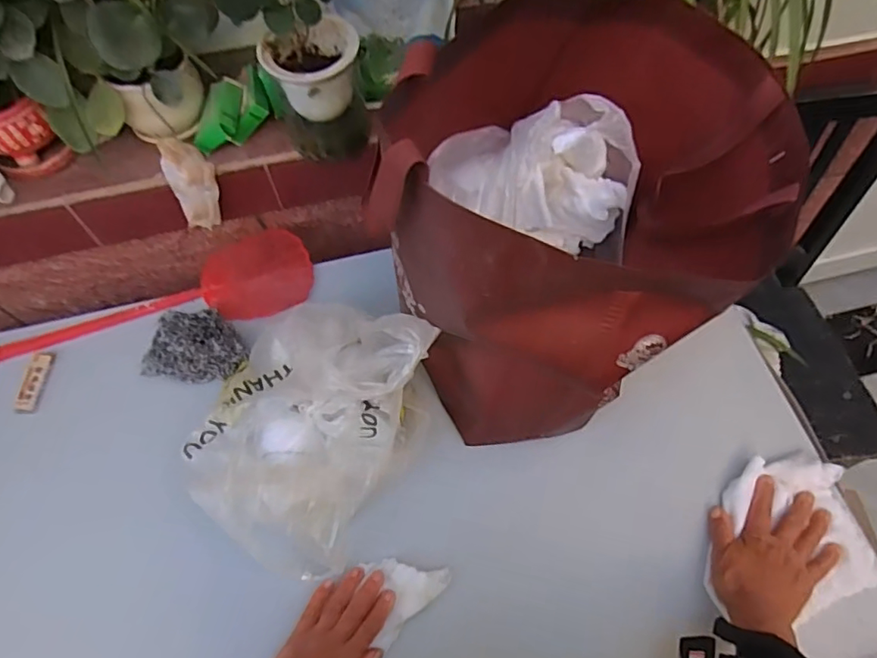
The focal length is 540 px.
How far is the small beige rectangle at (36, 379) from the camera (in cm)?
65.5
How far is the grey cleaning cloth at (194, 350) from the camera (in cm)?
65.0
